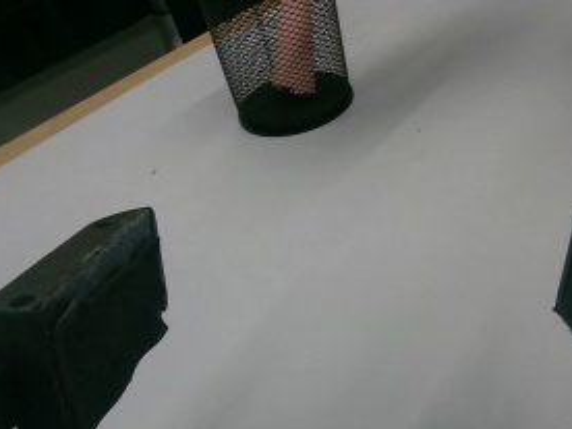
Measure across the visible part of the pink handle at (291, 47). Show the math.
Real span: about 2.3 cm
Edges: (276, 47), (313, 47)
Span in pixels = 313 - 276 = 37 px
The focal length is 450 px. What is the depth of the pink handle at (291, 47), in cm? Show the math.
Distance = focal length * real span / span in pixels = 450 * 2.3 / 37 = 28.0 cm
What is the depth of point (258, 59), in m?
0.276
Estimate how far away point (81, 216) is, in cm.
27.7
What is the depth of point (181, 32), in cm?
171.7
